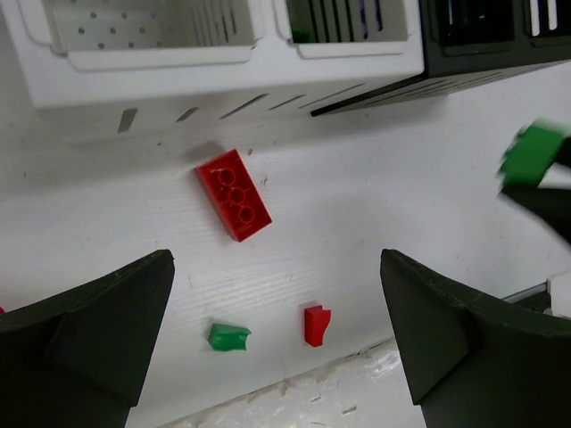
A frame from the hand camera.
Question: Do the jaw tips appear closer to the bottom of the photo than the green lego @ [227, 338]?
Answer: no

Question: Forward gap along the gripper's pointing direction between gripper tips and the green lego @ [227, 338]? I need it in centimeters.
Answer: 1.9 centimeters

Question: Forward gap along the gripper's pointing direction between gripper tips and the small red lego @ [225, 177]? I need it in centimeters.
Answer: 10.7 centimeters

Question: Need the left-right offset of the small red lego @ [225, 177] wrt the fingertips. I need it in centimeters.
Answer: left by 4.1 centimeters

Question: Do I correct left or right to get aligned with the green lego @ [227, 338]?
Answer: left

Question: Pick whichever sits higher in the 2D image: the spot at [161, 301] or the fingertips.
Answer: the fingertips

